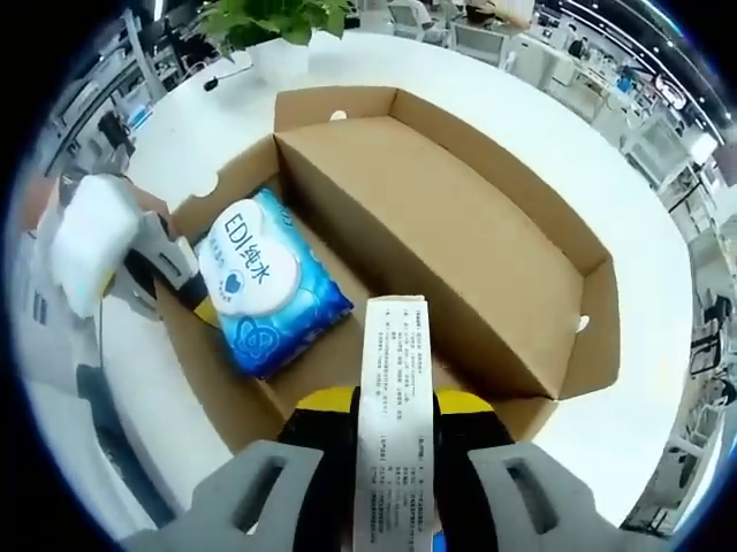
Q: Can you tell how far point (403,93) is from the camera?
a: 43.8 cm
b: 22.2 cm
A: b
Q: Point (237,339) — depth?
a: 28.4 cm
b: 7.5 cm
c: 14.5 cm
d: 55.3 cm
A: c
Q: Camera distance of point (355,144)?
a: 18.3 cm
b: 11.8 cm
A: a
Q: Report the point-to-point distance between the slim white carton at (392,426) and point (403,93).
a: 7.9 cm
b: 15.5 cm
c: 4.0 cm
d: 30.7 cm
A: d
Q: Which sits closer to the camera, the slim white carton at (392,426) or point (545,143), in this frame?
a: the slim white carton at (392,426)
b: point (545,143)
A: a
